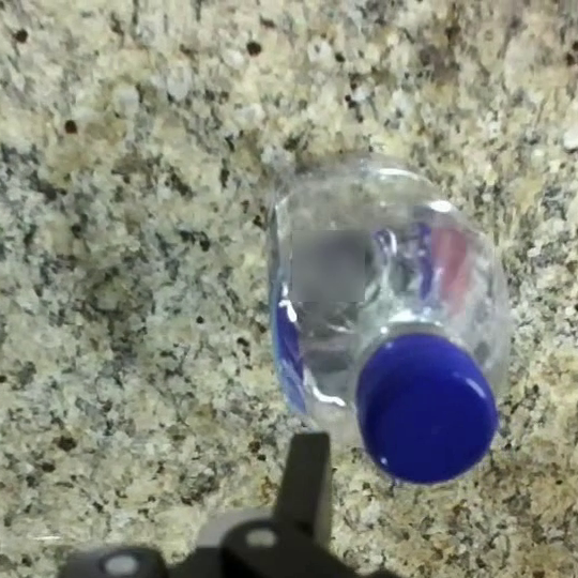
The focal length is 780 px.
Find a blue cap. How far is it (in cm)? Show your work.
Pixel: (428, 410)
Opposite edges: (411, 333), (441, 482)
Size in pixels = sqrt((441 - 411)**2 + (482 - 333)**2) = 152 px
Actual size ~ 3.4 cm
Distance = focal length * actual size / size in pixels = 780 * 3.4 / 152 = 17.4 cm
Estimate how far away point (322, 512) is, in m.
0.131
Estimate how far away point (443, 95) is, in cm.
31.2
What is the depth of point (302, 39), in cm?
29.5
